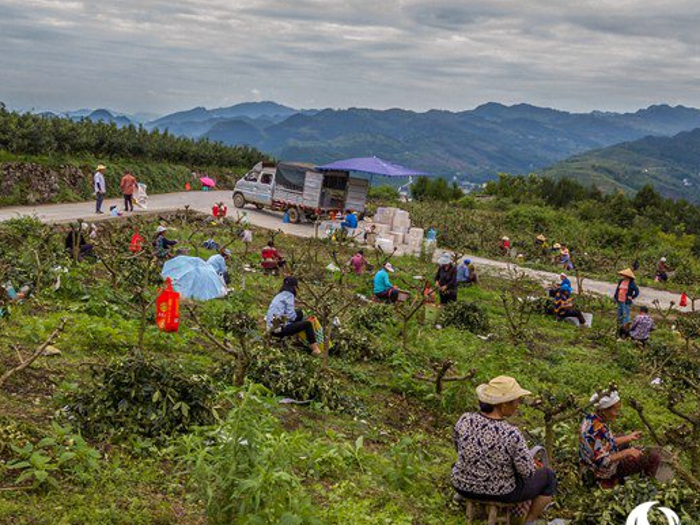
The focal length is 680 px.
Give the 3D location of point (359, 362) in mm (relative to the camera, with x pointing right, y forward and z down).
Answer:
(138, 10613, 1552)

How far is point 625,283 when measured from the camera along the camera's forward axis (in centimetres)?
1554

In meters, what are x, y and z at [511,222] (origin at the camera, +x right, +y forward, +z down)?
(8.24, 35.50, -2.05)

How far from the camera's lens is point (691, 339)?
53.4 ft

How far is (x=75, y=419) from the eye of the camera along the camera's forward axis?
5.84 meters

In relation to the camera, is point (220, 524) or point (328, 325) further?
point (328, 325)

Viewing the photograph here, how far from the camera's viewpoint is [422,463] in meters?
6.67

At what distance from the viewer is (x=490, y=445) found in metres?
5.41

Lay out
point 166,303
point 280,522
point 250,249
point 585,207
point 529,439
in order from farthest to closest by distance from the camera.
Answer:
point 585,207, point 250,249, point 166,303, point 529,439, point 280,522

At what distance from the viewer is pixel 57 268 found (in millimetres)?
11592

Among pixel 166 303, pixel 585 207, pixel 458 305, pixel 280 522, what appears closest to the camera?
pixel 280 522

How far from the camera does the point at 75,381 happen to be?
277 inches

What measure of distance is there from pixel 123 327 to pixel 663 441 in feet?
22.7

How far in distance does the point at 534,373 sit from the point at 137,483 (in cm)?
776

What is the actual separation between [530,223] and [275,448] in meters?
32.3

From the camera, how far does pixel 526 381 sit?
10.6 meters

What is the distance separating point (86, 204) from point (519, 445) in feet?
73.4

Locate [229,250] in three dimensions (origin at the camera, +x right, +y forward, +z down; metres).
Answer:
(-3.43, 19.13, -0.33)

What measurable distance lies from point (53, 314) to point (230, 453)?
6.35 meters

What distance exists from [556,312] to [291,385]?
10161 mm

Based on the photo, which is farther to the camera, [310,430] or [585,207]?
[585,207]

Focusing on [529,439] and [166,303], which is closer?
[529,439]

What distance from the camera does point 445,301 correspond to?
52.0 ft
